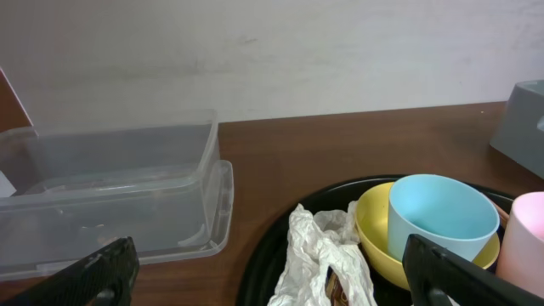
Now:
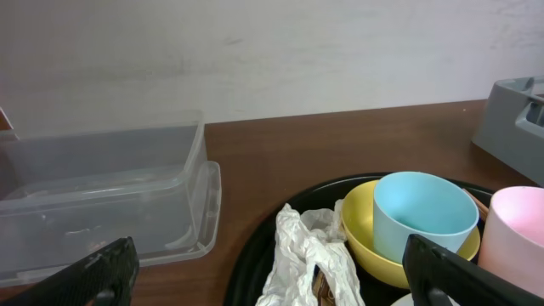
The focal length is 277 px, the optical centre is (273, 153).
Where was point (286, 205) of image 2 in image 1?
[299, 205]
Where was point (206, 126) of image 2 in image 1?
[219, 125]
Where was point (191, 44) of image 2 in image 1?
[206, 44]
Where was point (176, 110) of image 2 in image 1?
[189, 109]
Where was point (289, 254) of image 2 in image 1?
[302, 255]
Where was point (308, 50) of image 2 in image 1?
[322, 50]
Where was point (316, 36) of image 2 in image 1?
[331, 36]
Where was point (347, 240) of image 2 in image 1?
[360, 243]
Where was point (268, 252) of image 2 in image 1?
[280, 252]
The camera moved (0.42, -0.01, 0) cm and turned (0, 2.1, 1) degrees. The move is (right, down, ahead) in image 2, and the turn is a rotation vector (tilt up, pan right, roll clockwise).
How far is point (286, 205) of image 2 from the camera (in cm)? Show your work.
Match in image 1: (299, 205)
Lens distortion: small
Without the rotation = (299, 205) rotated by (0, -2.1, -1) degrees = (290, 204)
Disparity in x = 290 − 286 = 4 px, too small to triangulate
Depth by eye ≈ 31.2 cm
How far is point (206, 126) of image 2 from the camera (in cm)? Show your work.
Match in image 1: (219, 125)
Lens distortion: small
Without the rotation = (219, 125) rotated by (0, -2.1, -1) degrees = (208, 126)
Disparity in x = 208 − 206 = 2 px, too small to triangulate
Depth by eye ≈ 61.2 cm
